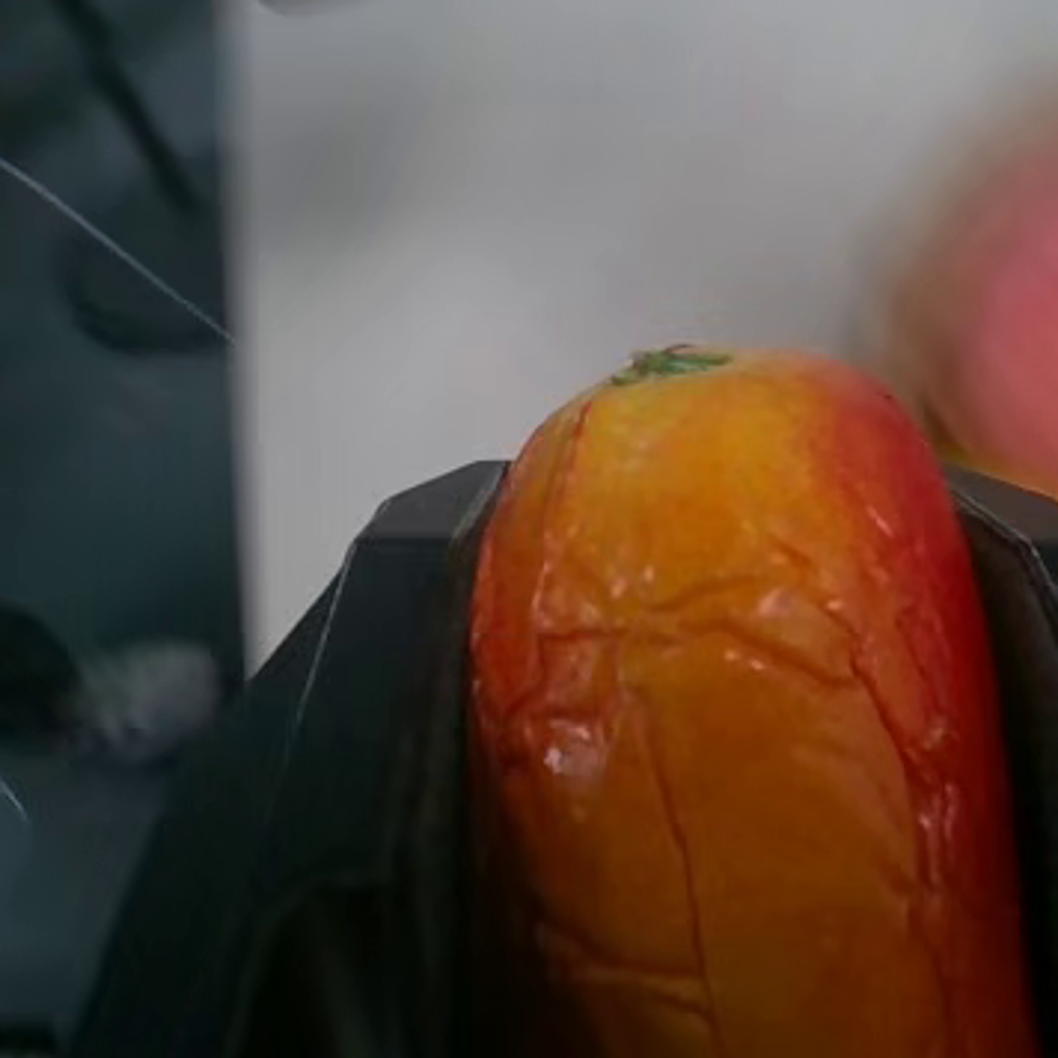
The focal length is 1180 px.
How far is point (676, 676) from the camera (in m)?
0.063
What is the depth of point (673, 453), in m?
0.073
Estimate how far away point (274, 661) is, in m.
0.068
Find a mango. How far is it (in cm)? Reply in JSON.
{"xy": [729, 723], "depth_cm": 6.2}
